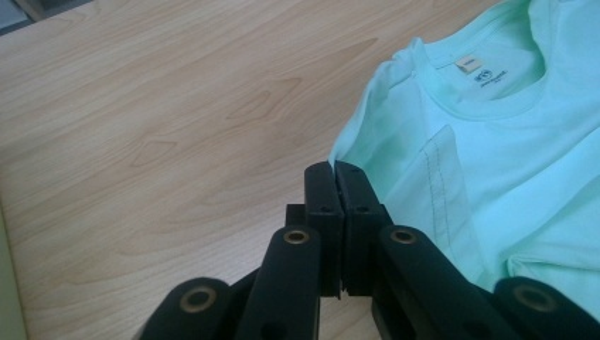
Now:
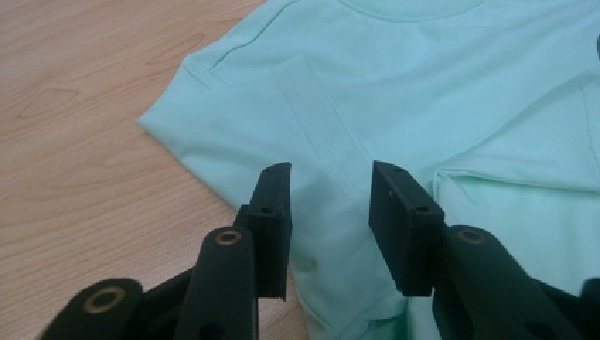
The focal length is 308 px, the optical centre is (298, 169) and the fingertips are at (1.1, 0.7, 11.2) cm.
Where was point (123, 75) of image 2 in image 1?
[210, 128]
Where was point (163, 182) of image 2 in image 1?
[257, 216]
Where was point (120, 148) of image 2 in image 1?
[218, 189]
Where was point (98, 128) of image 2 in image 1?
[197, 173]
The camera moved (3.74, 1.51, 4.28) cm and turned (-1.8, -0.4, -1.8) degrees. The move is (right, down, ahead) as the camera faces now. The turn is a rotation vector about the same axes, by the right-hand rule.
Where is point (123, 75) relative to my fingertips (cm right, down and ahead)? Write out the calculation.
In image 1: (210, 128)
Lens distortion: small
With the camera's turn undone = (210, 128) rotated by (1.8, 0.4, 1.8) degrees = (213, 115)
Disparity in x = 213 - 123 = 90 px
Pixels from centre = 213 - 298 = -85 px
Depth = (focal length * move right - pixels from centre * move ahead) / disparity = (308 * 3.74 - (-85) * 4.28) / 90 = (1151.92 - (-363.8)) / 90 = 1515.72 / 90 = 16.8 cm
Right of the camera: about -9.7 cm
Down from the camera: about -5.2 cm
From the fingertips = (right, down, depth) - fingertips = (-9.7, -5.2, 16.8) - (1.1, 0.7, 11.2) = (-10.8, -5.9, 5.6) cm
Would the fingertips close on that exact spot? no
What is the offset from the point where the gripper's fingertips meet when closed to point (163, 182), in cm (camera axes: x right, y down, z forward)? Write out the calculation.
In image 1: (257, 216)
Lens distortion: small
With the camera's turn undone = (257, 216) rotated by (1.8, 0.4, 1.8) degrees = (258, 205)
Disparity in x = 258 - 163 = 95 px
Pixels from centre = 258 - 298 = -40 px
Depth = (focal length * move right - pixels from centre * move ahead) / disparity = (308 * 3.74 - (-40) * 4.28) / 95 = (1151.92 - (-171.2)) / 95 = 1323.12 / 95 = 13.9 cm
Right of the camera = (x - centre x) * depth / focal length = (163 - 298) * 13.9 / 308 = -6.1 cm
Down from the camera = (y - centre y) * depth / focal length = (182 - 169) * 13.9 / 308 = 0.6 cm
From the fingertips = (right, down, depth) - fingertips = (-6.1, 0.6, 13.9) - (1.1, 0.7, 11.2) = (-7.2, -0.1, 2.7) cm
Would the fingertips close on that exact spot? no
